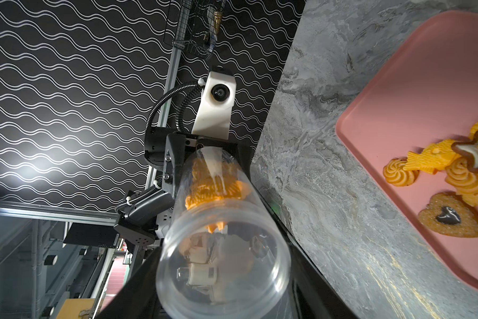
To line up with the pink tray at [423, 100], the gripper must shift right.
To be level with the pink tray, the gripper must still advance 21.7 cm.
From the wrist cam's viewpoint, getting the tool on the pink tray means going up.
